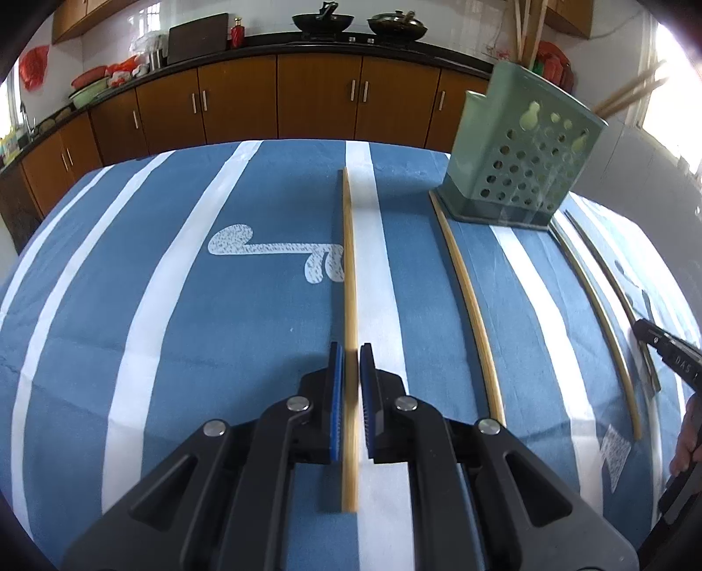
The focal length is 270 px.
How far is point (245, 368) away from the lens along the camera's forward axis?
0.388 ft

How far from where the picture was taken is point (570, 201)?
12.06 inches

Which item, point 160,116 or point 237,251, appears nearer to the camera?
point 237,251

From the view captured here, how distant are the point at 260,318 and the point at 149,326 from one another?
0.071m

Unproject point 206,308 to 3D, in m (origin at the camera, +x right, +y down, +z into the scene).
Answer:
(-0.081, 0.012, 0.136)

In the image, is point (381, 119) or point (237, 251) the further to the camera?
point (381, 119)

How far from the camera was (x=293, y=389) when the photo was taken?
0.376 ft

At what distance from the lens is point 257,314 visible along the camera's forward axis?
138 mm

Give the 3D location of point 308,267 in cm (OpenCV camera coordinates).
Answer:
(-2.5, -1.2, 16.2)

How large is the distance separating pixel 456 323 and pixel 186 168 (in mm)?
298

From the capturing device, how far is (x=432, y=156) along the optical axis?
0.959ft

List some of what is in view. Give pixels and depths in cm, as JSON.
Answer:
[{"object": "green perforated utensil holder", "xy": [521, 163], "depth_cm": 16.5}, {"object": "long bamboo chopstick", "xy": [348, 264], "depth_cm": 16.4}]

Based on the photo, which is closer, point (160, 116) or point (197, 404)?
point (197, 404)

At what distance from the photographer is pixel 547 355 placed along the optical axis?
134 mm

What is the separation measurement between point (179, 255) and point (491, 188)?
24.1 cm

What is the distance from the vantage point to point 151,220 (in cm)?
18.1

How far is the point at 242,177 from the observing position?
226 millimetres

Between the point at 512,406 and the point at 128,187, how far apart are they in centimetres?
39.6
